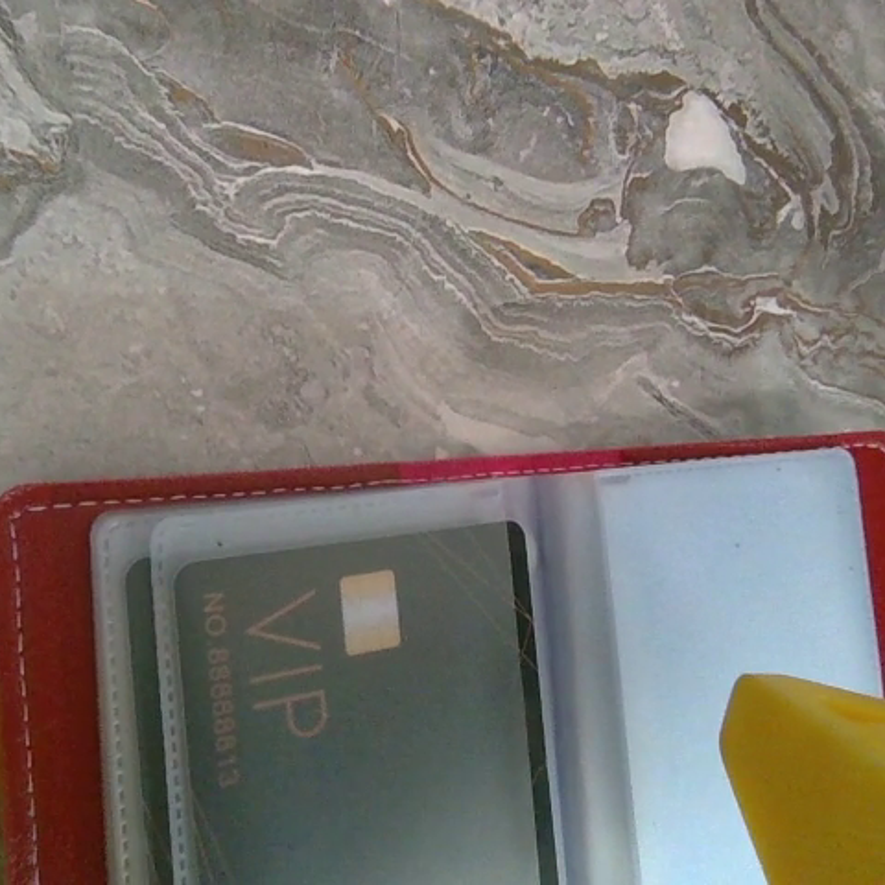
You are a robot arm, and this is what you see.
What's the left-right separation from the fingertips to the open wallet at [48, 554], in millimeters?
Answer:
left: 41 millimetres
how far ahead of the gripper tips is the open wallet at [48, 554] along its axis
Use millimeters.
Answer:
10 millimetres
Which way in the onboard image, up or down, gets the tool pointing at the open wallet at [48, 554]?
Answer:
up
